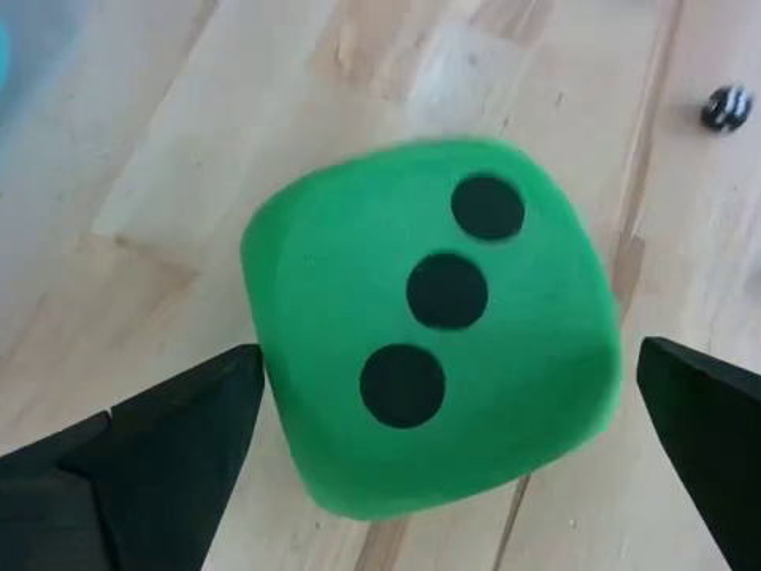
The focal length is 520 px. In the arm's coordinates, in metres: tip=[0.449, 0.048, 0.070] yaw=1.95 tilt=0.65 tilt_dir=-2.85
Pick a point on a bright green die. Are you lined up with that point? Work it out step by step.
Bright green die: pixel (433, 324)
Going straight down, the gripper lands at: (464, 370)
Offset right in the image ≈ -0.007 m
Offset up in the image ≈ 0.008 m
Image right, in the arm's axes = (cos(yaw), sin(yaw)) = (cos(1.95), sin(1.95)) = (-0.370, 0.929)
Image up, in the arm's axes = (-sin(yaw), cos(yaw)) = (-0.929, -0.370)
Move = offset right × image right + offset up × image up = -0.007 × (-0.370, 0.929) + 0.008 × (-0.929, -0.370) = (-0.005, -0.009) m
New position = tip + move = (0.449, 0.048) + (-0.005, -0.009) = (0.444, 0.039) m
Length of the move = √((-0.005)² + (-0.009)²) = 0.010 m
Lined up (within 0.02 m)? 0.010 < 0.02, so yes
